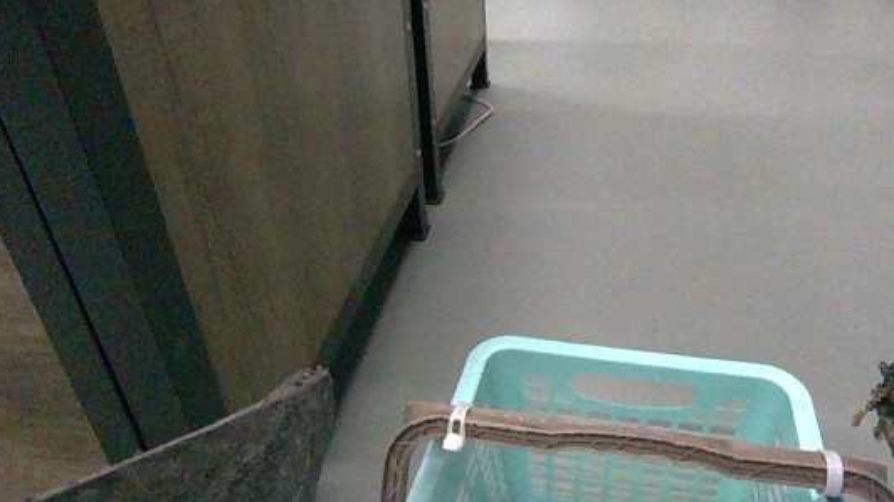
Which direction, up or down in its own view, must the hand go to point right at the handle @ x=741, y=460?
down

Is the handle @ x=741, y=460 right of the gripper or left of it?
right

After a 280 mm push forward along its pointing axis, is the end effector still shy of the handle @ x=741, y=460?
no

